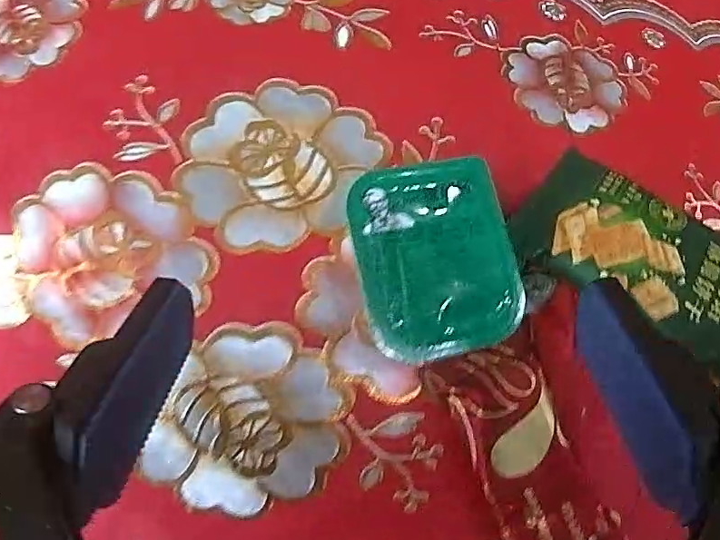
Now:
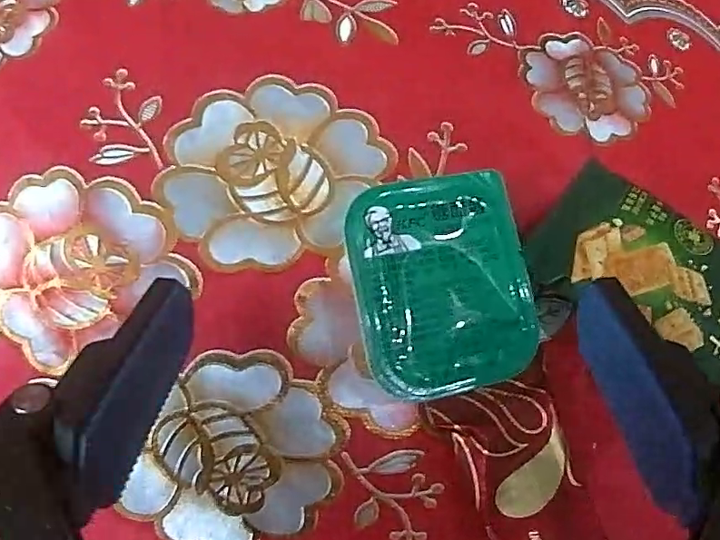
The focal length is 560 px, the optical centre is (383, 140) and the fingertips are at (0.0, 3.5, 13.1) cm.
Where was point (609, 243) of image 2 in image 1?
[587, 220]
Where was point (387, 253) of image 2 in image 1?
[384, 229]
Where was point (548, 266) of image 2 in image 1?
[532, 242]
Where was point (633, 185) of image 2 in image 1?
[610, 170]
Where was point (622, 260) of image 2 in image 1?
[599, 234]
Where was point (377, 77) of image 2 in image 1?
[372, 79]
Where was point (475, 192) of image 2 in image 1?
[462, 176]
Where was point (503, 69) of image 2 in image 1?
[487, 69]
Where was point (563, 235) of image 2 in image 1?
[545, 215]
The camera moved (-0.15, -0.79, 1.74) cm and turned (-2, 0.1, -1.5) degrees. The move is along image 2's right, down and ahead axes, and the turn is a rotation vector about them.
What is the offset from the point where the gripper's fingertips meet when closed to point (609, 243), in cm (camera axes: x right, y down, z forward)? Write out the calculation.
Same point in image 1: (587, 220)
Lens distortion: large, but it mostly cancels out here
With the camera's turn undone = (587, 220) rotated by (2, -0.1, 1.5) degrees = (583, 205)
Parallax in y = 205 − 243 = -38 px
Pixels from centre = 205 − 140 = 65 px
Depth = (focal length × move down − pixels from centre × move ahead) ÷ parallax = (560 × (-0.79) − 65 × 1.74) ÷ (-38) = (-442.4 − 113.1) ÷ (-38) = -555.5 ÷ (-38) = 14.6 cm
Right of the camera ≈ 6.3 cm
Down from the camera ≈ 2.9 cm
From the fingertips = (right, down, depth) − fingertips = (6.3, 2.9, 14.6) − (0.0, 3.5, 13.1) = (6.3, -0.6, 1.5) cm
Is that point where the fingertips would close? no
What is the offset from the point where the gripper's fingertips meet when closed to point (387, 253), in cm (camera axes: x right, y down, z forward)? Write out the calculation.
Same point in image 1: (384, 229)
Lens distortion: small
With the camera's turn undone = (384, 229) rotated by (2, -0.1, 1.5) degrees = (381, 209)
Parallax in y = 209 − 253 = -44 px
Pixels from centre = 209 − 140 = 69 px
Depth = (focal length × move down − pixels from centre × move ahead) ÷ parallax = (560 × (-0.79) − 69 × 1.74) ÷ (-44) = (-442.4 − 120.06) ÷ (-44) = -562.46 ÷ (-44) = 12.8 cm
Right of the camera = (x − centre x) × depth ÷ focal length = (387 − 383) × 12.8 ÷ 560 = 0.1 cm
Down from the camera = (y − centre y) × depth ÷ focal length = (253 − 140) × 12.8 ÷ 560 = 2.6 cm
From the fingertips = (right, down, depth) − fingertips = (0.1, 2.6, 12.8) − (0.0, 3.5, 13.1) = (0.1, -0.9, -0.3) cm
Is that point where the fingertips would close? yes
